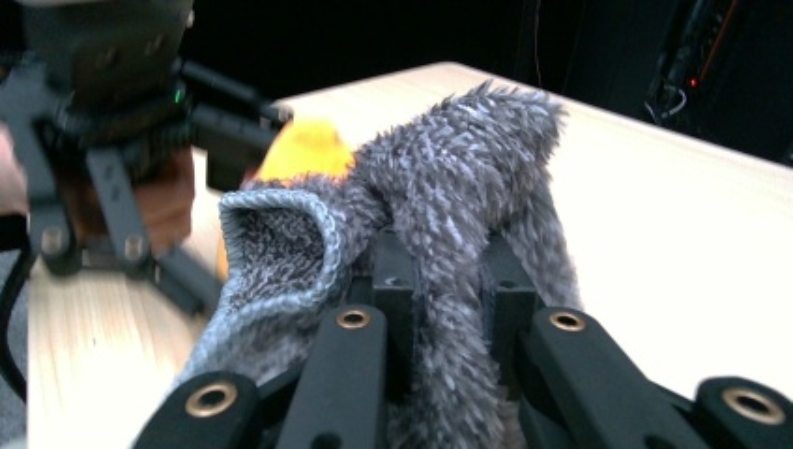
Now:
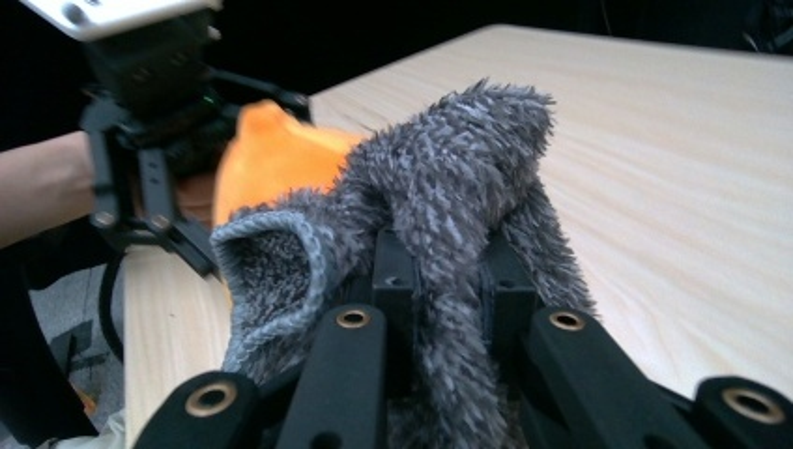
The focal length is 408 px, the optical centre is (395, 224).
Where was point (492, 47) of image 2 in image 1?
[447, 84]
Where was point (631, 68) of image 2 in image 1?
[571, 124]
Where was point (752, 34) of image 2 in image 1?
[651, 104]
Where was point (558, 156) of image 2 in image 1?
hidden
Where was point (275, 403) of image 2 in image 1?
on the gripper
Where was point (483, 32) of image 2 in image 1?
[437, 67]
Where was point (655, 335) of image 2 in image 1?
hidden
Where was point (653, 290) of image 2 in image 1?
hidden
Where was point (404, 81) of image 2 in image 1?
[361, 103]
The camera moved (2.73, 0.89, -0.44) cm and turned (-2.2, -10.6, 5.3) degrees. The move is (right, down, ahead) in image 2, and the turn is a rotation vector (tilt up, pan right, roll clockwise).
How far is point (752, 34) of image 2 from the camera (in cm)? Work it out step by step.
In image 1: (651, 104)
Lens distortion: small
Corrected for the turn = (651, 104) rotated by (2.2, 10.6, -5.3) degrees = (761, 36)
Disparity in x = 761 - 752 = 9 px, too small to triangulate
Depth ≈ 133.5 cm
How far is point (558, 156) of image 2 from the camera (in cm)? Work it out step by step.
In image 1: hidden, so can't triangulate
Depth ≈ 33.1 cm
